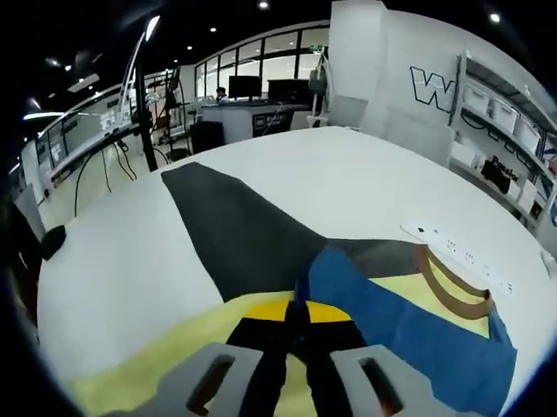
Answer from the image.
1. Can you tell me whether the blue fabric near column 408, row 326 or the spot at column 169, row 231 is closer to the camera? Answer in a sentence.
Of the blue fabric near column 408, row 326 and the spot at column 169, row 231, the shallower in depth is the blue fabric near column 408, row 326.
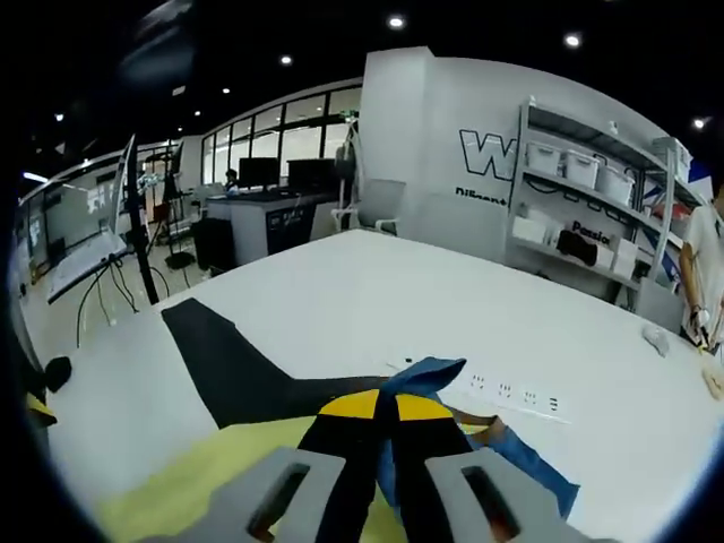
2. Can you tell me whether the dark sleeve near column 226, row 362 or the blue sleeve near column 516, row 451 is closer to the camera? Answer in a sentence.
Of the dark sleeve near column 226, row 362 and the blue sleeve near column 516, row 451, the shallower in depth is the blue sleeve.
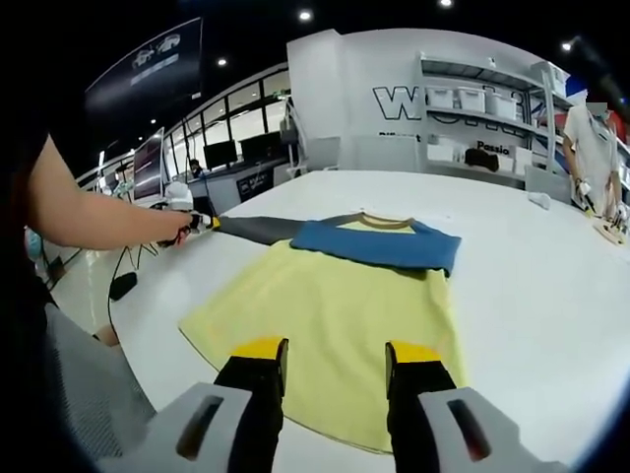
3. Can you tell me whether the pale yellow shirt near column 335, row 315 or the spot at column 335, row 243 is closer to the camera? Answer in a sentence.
Of the pale yellow shirt near column 335, row 315 and the spot at column 335, row 243, the shallower in depth is the pale yellow shirt near column 335, row 315.
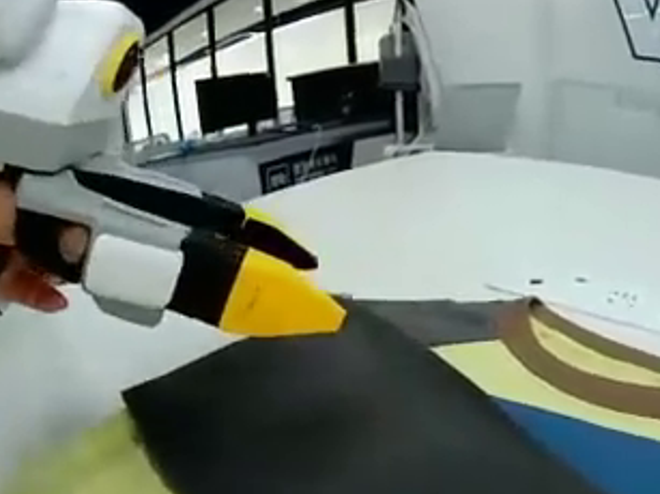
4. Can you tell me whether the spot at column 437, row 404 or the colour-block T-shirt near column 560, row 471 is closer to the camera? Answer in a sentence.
Of the spot at column 437, row 404 and the colour-block T-shirt near column 560, row 471, the shallower in depth is the colour-block T-shirt near column 560, row 471.
